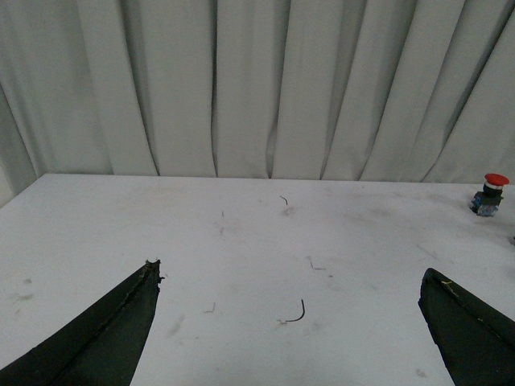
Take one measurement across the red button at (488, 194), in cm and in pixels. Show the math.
Real span: about 8.2 cm
Edges: (480, 215), (497, 173)
Apparent span = sqrt((497 - 480)^2 + (215 - 173)^2) = 45 px
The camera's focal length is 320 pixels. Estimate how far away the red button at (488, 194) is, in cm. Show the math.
Distance = focal length * real span / apparent span = 320 * 8.2 / 45 = 58.3 cm
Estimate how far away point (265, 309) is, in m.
0.402
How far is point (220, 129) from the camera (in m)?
0.618
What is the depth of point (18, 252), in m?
0.476
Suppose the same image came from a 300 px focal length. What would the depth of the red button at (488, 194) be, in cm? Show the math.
Distance = focal length * real span / apparent span = 300 * 8.2 / 45 = 54.7 cm
